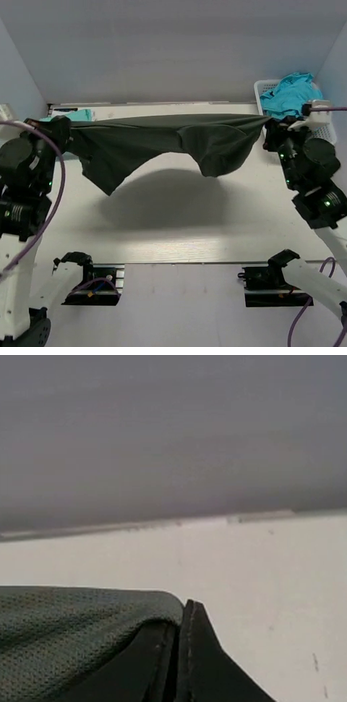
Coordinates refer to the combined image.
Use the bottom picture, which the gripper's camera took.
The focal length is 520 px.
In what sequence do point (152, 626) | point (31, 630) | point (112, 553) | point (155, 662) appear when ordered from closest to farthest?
1. point (155, 662)
2. point (152, 626)
3. point (31, 630)
4. point (112, 553)

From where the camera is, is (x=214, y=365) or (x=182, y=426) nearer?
(x=214, y=365)

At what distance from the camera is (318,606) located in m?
0.614

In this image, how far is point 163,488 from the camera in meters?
0.754

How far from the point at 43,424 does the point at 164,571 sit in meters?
0.250

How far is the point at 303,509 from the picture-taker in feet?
2.452

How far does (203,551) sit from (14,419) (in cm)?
30.4

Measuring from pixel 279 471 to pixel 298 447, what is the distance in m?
0.045

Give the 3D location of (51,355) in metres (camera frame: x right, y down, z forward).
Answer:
(-0.141, -0.201, 0.629)

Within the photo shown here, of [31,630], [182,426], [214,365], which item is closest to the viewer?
[31,630]

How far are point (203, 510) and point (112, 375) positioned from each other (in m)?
0.237

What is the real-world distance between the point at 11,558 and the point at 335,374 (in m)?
0.524

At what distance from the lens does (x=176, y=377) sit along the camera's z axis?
0.628 metres

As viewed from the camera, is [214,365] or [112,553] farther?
[112,553]

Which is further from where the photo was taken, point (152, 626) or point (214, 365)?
point (214, 365)

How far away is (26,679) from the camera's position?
0.135 m

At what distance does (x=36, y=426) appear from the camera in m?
0.704

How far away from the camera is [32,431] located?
0.710m

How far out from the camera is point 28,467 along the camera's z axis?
757 mm

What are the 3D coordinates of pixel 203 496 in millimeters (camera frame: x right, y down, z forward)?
(44, -44, 754)

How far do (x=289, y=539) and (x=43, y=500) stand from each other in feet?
1.210

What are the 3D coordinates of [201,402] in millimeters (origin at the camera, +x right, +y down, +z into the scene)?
(34, -154, 649)

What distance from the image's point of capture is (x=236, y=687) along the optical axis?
0.084 m
